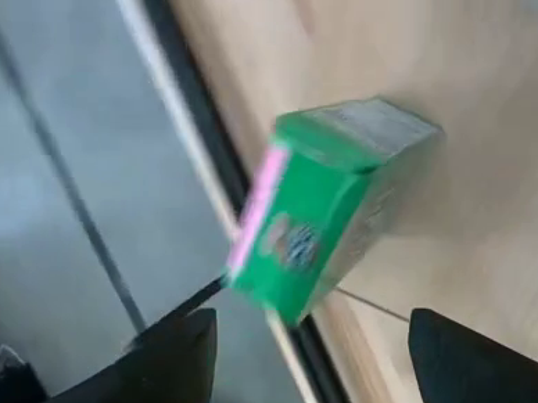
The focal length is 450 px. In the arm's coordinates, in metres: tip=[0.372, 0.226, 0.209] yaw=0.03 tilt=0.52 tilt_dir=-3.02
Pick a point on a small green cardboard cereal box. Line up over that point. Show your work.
Small green cardboard cereal box: pixel (316, 208)
Spot straight below the gripper: (451, 183)
Gap right in the picture ≈ -0.022 m
Gap up in the picture ≈ 0.017 m, after correcting for the viewing angle (in raw pixels, the point is below the landing spot)
Picture right, in the arm's axes = (cos(yaw), sin(yaw)) = (cos(0.03), sin(0.03)) = (1.000, 0.030)
Picture up, in the arm's axes = (-sin(yaw), cos(yaw)) = (-0.030, 1.000)
Move = gap right · picture right + gap up · picture up = -0.022 · (1.000, 0.030) + 0.017 · (-0.030, 1.000) = (-0.023, 0.016) m
Goal = tip + move = (0.372, 0.226) + (-0.023, 0.016) = (0.349, 0.242) m
Length of the move = √((-0.023)² + 0.016²) = 0.028 m
Lined up before moving (within 0.02 m)? 0.028 ≥ 0.02, so no
